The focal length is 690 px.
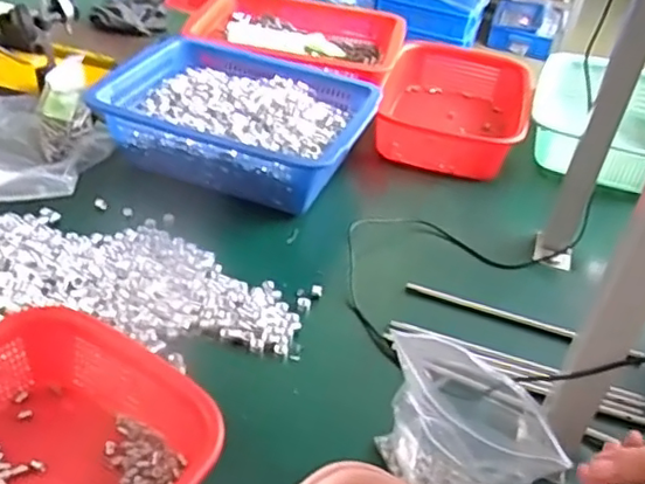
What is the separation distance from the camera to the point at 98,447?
1.724ft

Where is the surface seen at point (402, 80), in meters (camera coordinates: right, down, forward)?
(0.126, -0.254, 1.082)

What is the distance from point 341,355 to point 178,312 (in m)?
0.16

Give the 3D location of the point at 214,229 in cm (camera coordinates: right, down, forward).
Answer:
(-12.4, -1.4, 79.1)

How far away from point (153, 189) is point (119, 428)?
36.4 cm

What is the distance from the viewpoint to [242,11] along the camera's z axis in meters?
1.14

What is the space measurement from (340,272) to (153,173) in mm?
290

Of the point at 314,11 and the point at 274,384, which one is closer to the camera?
the point at 274,384

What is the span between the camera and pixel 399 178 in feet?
3.06

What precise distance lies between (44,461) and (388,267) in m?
0.40

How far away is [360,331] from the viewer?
675 millimetres

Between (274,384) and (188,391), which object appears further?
(274,384)

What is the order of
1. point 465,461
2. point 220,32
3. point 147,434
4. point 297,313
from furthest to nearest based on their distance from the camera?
point 220,32 > point 297,313 > point 147,434 > point 465,461

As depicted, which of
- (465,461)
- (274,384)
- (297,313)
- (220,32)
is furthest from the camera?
(220,32)

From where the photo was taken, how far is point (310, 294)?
71.0 centimetres

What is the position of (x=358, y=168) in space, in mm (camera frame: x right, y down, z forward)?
(48, -98, 926)

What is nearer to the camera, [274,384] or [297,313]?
[274,384]

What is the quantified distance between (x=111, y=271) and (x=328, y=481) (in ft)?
1.14

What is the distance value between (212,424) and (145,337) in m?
0.17

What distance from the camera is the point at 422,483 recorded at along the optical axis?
53.3 cm

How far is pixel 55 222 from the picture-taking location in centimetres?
76.5

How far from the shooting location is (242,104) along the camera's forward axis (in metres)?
0.88

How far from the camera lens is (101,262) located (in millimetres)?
700
